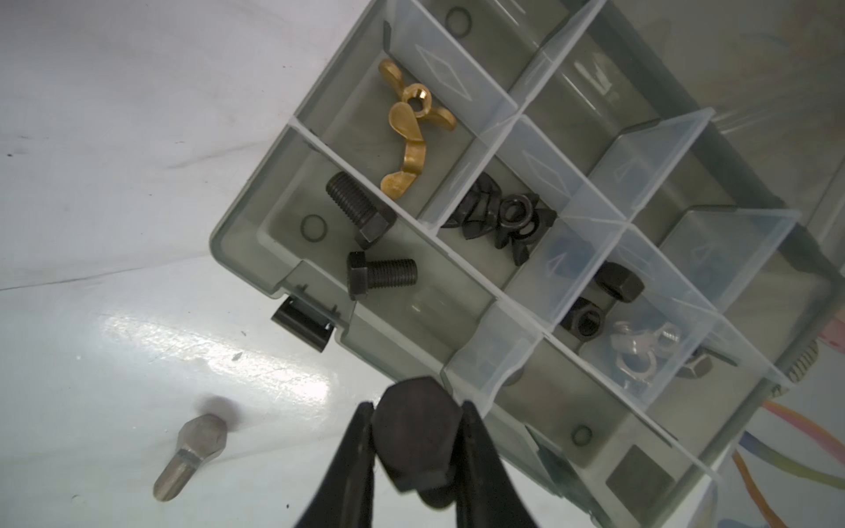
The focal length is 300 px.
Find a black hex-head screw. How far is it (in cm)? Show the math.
Position in the image: (383, 273)
Opposite edges: (347, 275), (417, 275)
Size in pixels = 417 - 347 = 70 px
Physical size: about 4.1 cm
Depth = focal length * physical size / size in pixels = 300 * 4.1 / 70 = 17.6 cm
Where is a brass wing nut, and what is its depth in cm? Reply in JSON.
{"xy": [403, 118], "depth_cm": 16.3}
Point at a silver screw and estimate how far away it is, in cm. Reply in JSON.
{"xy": [200, 442], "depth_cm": 17.1}
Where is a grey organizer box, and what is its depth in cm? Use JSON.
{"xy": [468, 328], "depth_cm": 20.2}
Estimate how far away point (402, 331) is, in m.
0.196
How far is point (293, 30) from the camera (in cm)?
16.7
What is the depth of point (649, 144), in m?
0.162
